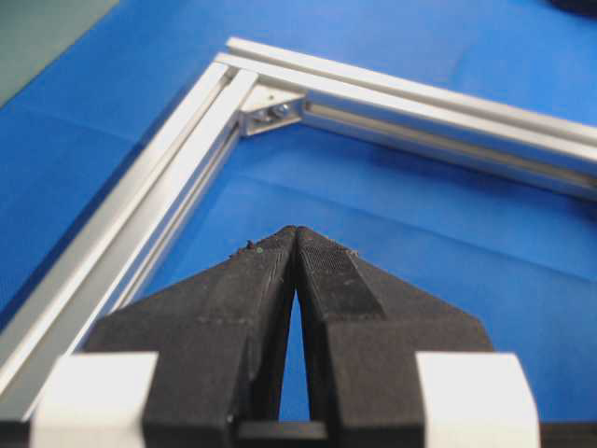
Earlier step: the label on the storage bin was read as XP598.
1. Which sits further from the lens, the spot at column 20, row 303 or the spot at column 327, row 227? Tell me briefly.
The spot at column 327, row 227 lies farther out.
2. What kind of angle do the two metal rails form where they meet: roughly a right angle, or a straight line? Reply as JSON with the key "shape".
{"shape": "right angle"}
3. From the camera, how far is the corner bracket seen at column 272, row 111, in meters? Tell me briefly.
0.342 m from the camera.
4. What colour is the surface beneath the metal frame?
The surface beneath the frame is blue.
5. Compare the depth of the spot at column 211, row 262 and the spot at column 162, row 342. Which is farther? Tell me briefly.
The spot at column 211, row 262 is deeper.
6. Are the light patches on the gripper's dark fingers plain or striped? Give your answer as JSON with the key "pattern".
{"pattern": "plain"}
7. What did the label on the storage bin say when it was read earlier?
The storage bin's label said XP598.
